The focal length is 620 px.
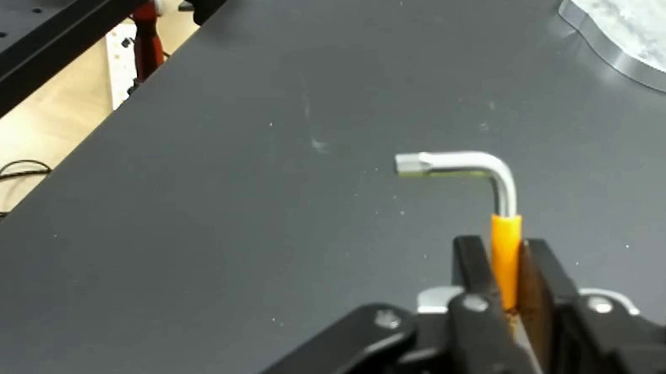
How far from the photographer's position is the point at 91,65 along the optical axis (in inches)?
60.96

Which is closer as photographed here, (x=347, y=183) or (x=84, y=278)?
(x=84, y=278)

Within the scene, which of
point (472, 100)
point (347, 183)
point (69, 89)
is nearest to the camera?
point (347, 183)

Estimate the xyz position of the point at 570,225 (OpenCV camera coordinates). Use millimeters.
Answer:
(158, 26, 399)

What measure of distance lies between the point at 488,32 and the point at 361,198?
0.242 metres

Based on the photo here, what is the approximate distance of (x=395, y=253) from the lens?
0.360 m

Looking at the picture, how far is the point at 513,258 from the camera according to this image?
15.9 centimetres

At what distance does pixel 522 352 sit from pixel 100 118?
4.772 feet

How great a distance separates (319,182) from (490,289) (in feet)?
0.853

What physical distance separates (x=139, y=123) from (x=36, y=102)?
118.1 cm

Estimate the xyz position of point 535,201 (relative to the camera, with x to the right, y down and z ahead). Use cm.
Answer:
(13.7, 1.0, 40.9)

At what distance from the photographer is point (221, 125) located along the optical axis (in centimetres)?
40.7

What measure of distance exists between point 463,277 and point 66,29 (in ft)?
1.169

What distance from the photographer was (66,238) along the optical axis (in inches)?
13.14

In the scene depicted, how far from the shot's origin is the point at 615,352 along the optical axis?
0.326 feet

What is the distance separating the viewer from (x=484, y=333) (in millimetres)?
112

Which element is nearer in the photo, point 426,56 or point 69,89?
point 426,56

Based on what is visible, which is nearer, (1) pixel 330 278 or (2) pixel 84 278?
(2) pixel 84 278

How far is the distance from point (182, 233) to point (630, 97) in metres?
0.388

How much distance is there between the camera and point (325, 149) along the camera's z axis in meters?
0.408

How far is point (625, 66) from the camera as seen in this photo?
530mm

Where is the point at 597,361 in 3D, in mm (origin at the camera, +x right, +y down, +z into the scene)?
(47, 31, 106)

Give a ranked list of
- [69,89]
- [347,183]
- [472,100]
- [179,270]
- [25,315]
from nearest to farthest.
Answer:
[25,315]
[179,270]
[347,183]
[472,100]
[69,89]
